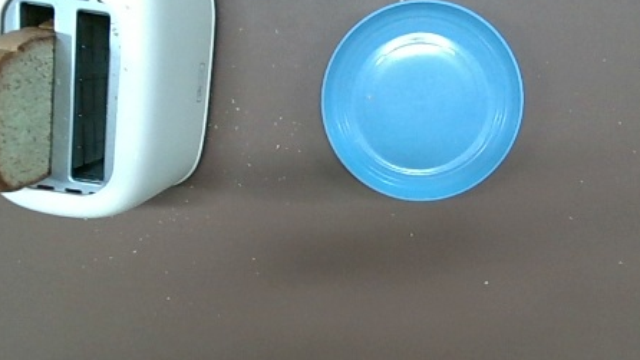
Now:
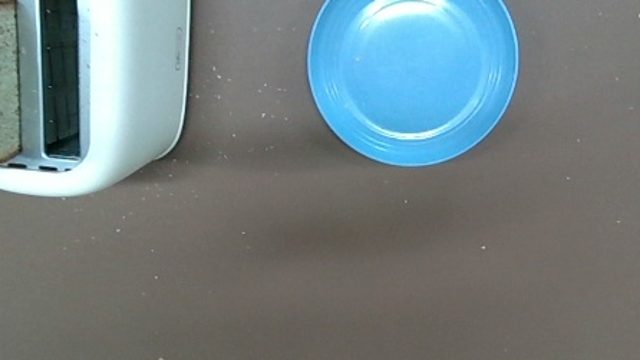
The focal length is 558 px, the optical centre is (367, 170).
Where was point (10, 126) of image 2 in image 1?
[42, 151]
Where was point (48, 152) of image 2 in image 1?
[74, 176]
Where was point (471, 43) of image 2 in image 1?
[478, 85]
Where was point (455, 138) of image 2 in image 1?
[461, 175]
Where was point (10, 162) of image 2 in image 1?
[39, 184]
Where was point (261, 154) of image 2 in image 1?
[274, 183]
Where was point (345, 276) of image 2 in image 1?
[350, 305]
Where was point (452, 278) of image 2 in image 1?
[455, 312]
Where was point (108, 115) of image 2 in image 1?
[131, 143]
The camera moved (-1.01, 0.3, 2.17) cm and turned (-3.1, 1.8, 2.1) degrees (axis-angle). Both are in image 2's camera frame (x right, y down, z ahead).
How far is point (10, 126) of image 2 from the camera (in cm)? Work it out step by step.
Same point in image 1: (42, 151)
Lens distortion: small
With the camera's turn undone = (42, 151) rotated by (3.1, -1.8, -2.1) degrees = (16, 133)
Shift in y = 133 - 126 = 7 px, too small to triangulate
Estimated depth ≈ 38.2 cm
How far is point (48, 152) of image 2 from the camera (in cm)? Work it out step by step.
Same point in image 1: (74, 176)
Lens distortion: small
With the camera's turn undone = (74, 176) rotated by (3.1, -1.8, -2.1) degrees = (51, 157)
Shift in y = 157 - 152 = 5 px, too small to triangulate
Estimated depth ≈ 40.6 cm
